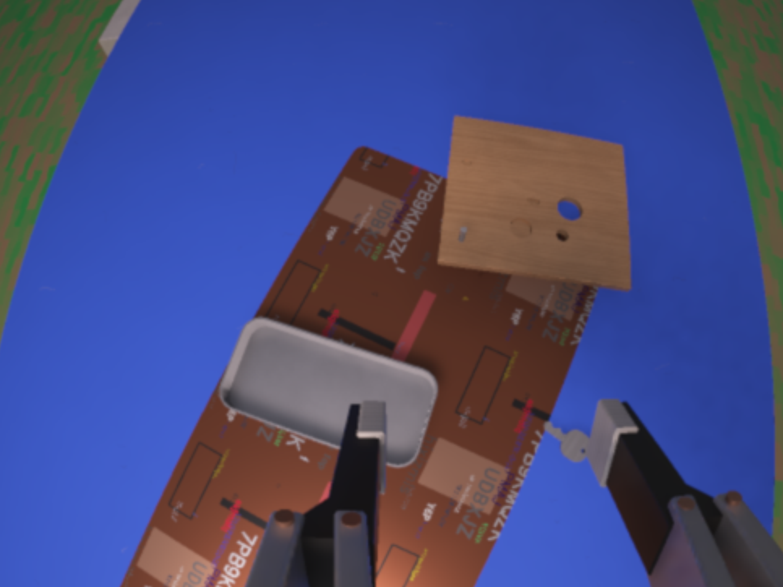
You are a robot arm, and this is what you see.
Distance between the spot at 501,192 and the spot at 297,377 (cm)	23.7
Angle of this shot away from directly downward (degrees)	20
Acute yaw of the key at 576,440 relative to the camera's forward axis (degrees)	51
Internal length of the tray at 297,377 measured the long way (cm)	15.6
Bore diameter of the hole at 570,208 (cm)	2.4
